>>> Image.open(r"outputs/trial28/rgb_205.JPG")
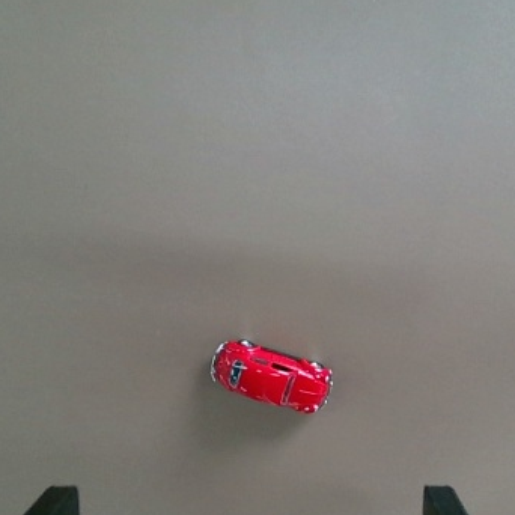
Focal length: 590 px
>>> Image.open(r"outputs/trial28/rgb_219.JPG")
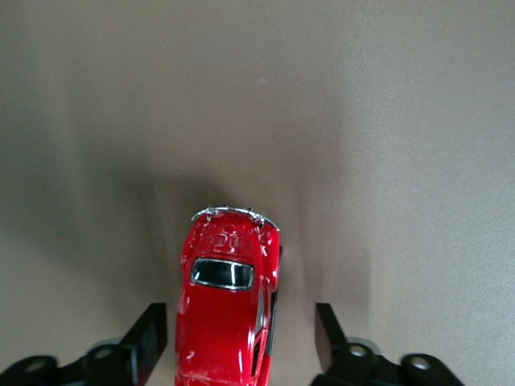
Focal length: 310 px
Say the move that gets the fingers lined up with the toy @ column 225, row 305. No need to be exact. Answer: Just 0 centimeters left and 2 centimeters up.
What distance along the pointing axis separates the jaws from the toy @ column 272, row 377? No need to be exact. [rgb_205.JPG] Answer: The toy @ column 272, row 377: 35 centimeters.
